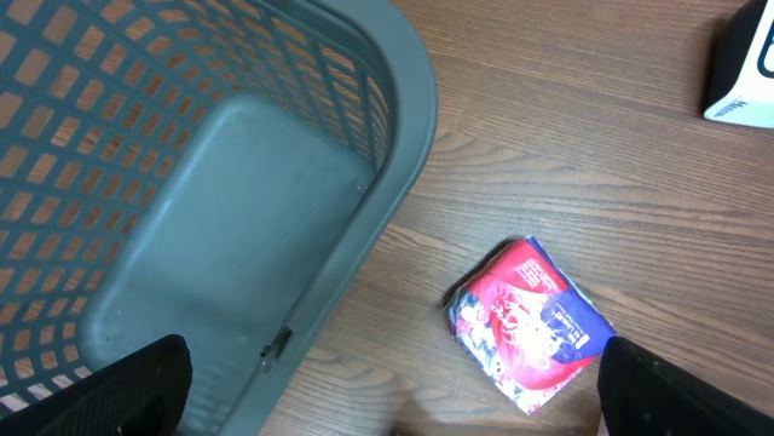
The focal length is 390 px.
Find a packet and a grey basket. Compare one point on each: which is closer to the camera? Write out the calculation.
Packet: at (530, 328), depth ≈ 37.6 cm
Grey basket: at (219, 121), depth ≈ 45.7 cm
Compare the depths: 37.6 < 45.7
Answer: packet
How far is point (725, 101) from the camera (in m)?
0.398
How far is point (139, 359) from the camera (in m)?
0.075
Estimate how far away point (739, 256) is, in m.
0.423
